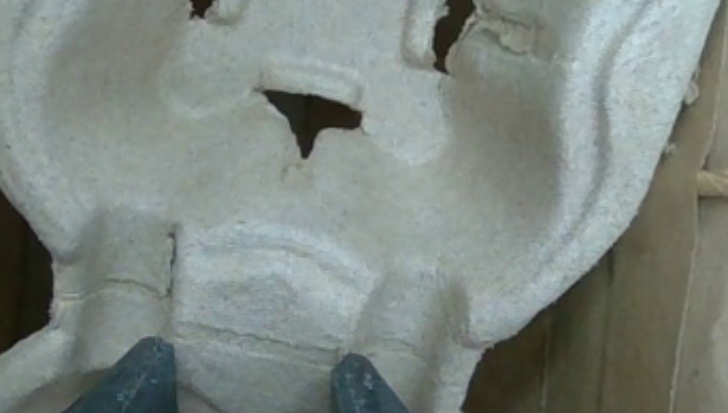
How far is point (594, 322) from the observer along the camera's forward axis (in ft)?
0.495

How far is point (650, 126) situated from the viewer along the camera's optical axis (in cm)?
13.9

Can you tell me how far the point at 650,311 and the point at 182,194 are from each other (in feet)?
0.247

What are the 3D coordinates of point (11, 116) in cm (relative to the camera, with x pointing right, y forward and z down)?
(-5.2, 13.3, -1.3)

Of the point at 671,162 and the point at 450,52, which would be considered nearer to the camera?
the point at 671,162

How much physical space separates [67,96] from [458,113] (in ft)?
0.221

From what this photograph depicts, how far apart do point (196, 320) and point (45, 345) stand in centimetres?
2.5

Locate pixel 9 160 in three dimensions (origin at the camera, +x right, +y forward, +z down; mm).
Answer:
(-53, 134, -7)

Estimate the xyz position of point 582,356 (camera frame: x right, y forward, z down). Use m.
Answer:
(0.036, 0.152, 0.025)

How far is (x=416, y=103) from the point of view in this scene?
16.8cm

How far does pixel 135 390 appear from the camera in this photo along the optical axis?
0.115 metres

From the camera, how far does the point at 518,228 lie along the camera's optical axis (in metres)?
0.148

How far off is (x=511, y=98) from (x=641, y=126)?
22 mm

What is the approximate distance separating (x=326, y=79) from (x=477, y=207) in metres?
0.037

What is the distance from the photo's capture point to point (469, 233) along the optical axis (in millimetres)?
152

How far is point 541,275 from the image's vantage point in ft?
0.471

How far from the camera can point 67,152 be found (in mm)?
140

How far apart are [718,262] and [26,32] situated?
4.12 inches

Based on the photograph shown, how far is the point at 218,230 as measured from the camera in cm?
14.3
